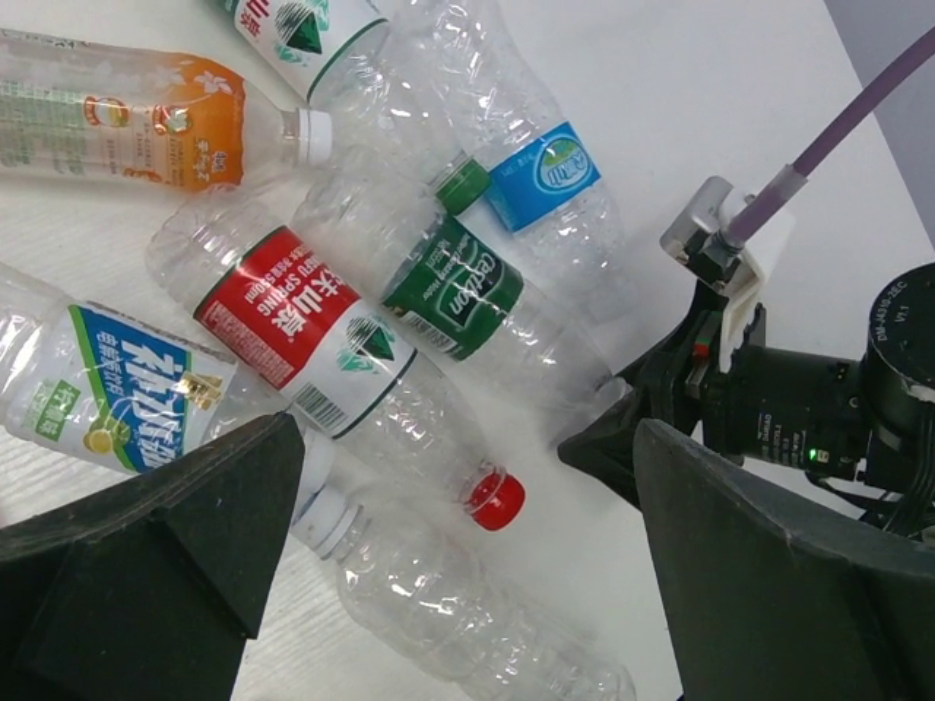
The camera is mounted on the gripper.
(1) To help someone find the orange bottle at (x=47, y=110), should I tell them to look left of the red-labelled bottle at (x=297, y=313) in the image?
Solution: Yes
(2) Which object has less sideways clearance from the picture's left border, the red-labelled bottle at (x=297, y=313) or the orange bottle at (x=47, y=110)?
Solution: The orange bottle
